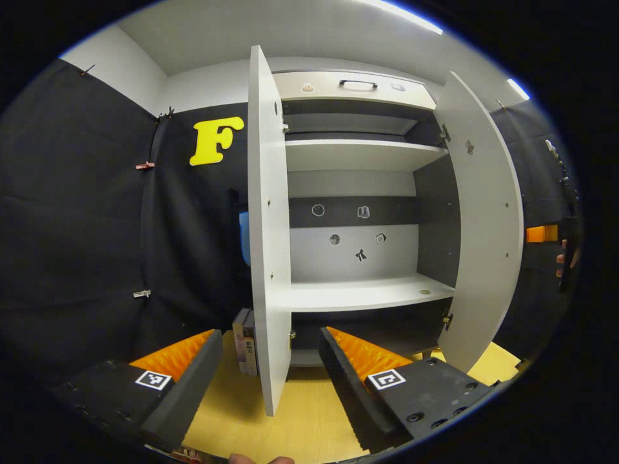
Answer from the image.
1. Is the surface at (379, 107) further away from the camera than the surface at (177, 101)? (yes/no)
no
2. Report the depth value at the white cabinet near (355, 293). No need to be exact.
It's 57 centimetres away.
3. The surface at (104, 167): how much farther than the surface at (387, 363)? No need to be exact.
The gap is 40 centimetres.
